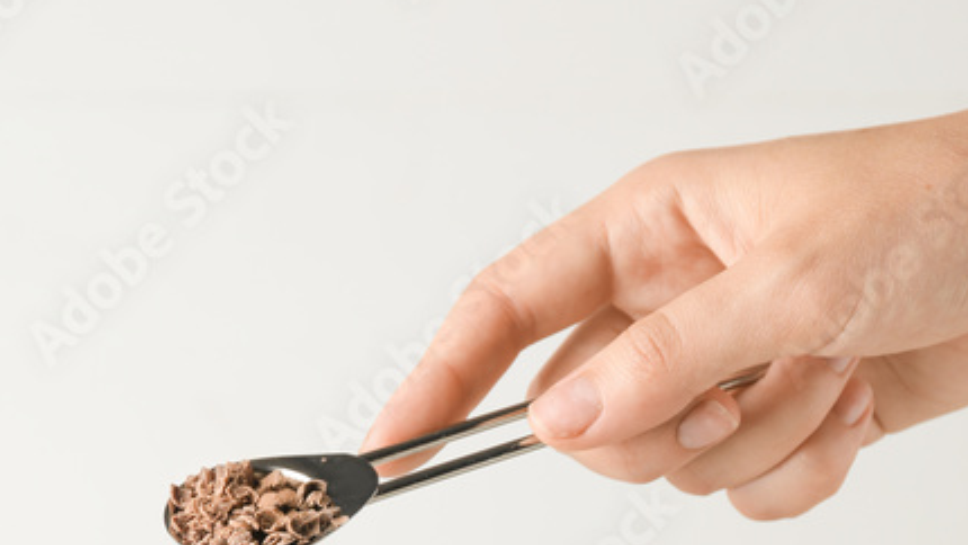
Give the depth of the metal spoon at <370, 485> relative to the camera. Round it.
25 inches

